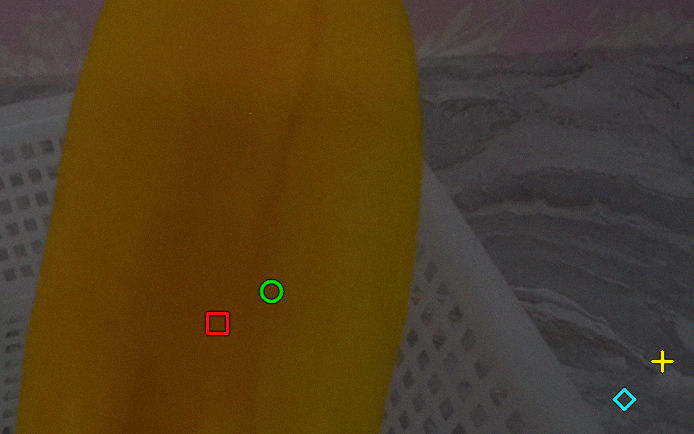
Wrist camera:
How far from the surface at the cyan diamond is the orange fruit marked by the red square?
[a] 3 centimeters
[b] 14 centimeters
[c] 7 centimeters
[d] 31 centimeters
d
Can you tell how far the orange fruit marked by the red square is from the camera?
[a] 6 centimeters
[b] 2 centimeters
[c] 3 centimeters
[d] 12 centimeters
a
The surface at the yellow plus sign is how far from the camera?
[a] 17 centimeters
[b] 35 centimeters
b
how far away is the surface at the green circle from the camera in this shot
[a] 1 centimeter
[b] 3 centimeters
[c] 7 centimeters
c
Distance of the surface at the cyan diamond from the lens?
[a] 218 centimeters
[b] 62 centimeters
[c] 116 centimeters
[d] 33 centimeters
d
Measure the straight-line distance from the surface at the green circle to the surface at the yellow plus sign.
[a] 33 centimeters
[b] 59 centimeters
a
